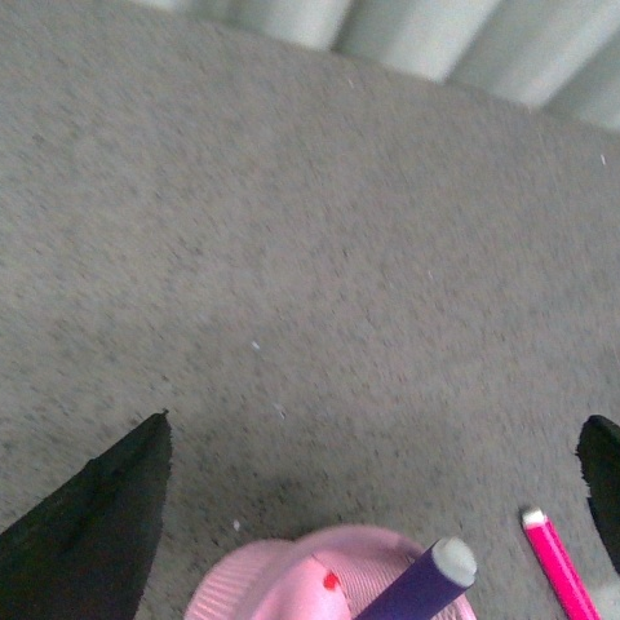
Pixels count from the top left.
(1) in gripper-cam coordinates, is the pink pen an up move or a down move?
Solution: Move down in the image.
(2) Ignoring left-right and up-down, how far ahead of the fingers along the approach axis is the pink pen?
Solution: 12.5 centimetres along the approach axis.
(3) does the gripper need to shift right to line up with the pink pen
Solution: yes
